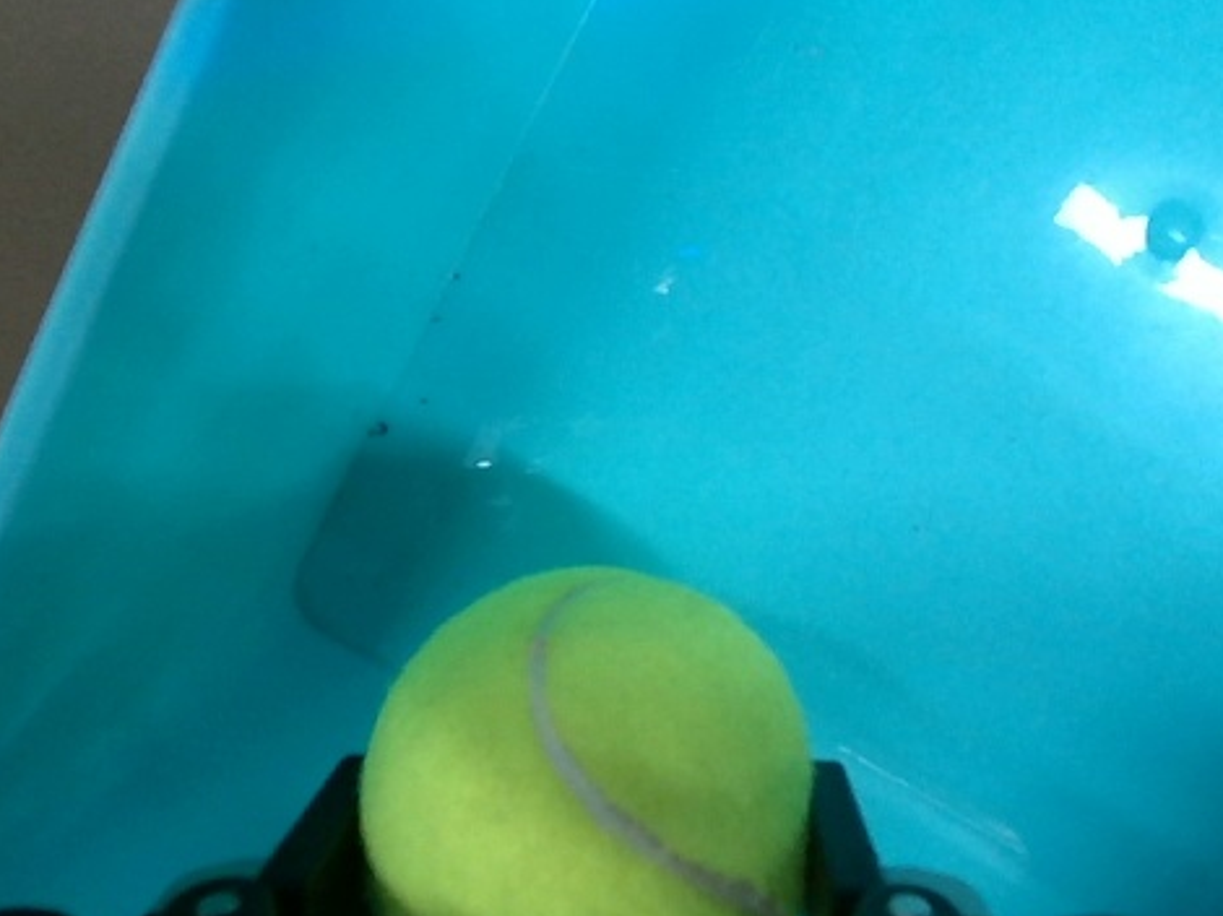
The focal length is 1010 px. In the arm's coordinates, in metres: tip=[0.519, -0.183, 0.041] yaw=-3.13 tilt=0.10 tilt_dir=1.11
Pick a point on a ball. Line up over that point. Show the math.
Ball: pixel (589, 836)
Spot straight below the gripper: (598, 807)
Error right in the image ~ 0.004 m
Error up in the image ~ 0.026 m, ignoring height (the point only appears below the landing spot because of the viewpoint)
Image right, in the arm's axes = (cos(yaw), sin(yaw)) = (cos(-3.13), sin(-3.13)) = (-1.000, -0.012)
Image up, in the arm's axes = (-sin(yaw), cos(yaw)) = (0.012, -1.000)
Move = error right * image right + error up * image up = 0.004 * (-1.000, -0.012) + 0.026 * (0.012, -1.000) = (-0.004, -0.026) m
New position = tip + move = (0.519, -0.183) + (-0.004, -0.026) = (0.515, -0.209) m
Length of the move = sqrt((-0.004)**2 + (-0.026)**2) = 0.026 m
Lined up before moving (within 0.02 m)? 0.026 >= 0.02, so no
